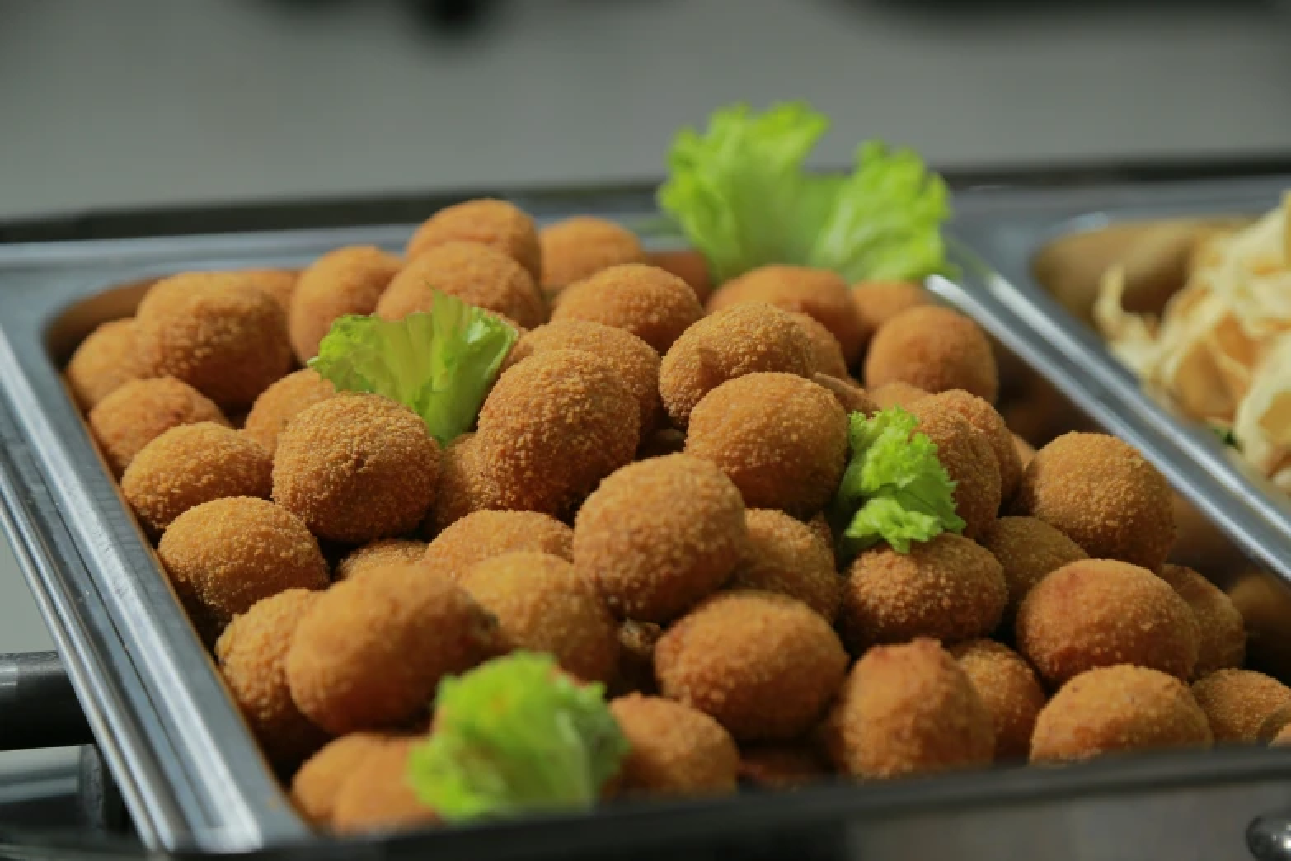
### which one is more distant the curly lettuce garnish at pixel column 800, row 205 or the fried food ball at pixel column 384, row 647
It's the curly lettuce garnish.

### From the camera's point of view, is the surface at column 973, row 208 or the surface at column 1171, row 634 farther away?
The surface at column 973, row 208 is more distant.

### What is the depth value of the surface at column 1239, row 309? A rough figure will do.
The surface at column 1239, row 309 sits about 67 cm away.

